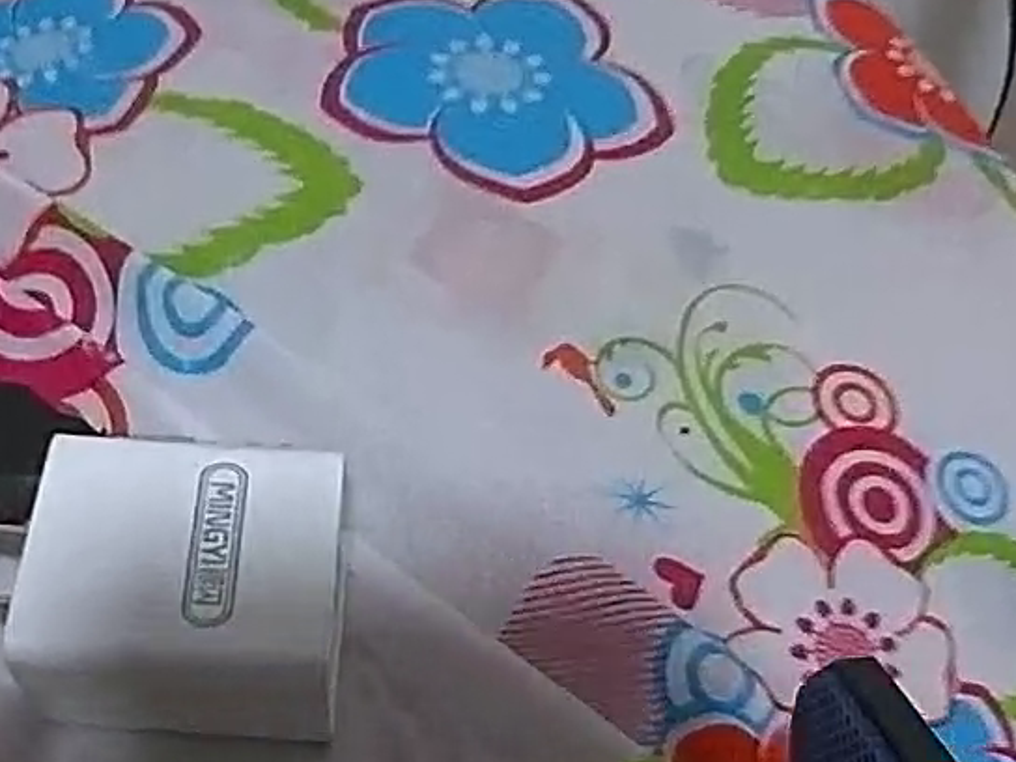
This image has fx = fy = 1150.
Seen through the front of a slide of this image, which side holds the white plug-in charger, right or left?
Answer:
left
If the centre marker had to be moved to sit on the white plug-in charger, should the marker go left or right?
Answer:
left
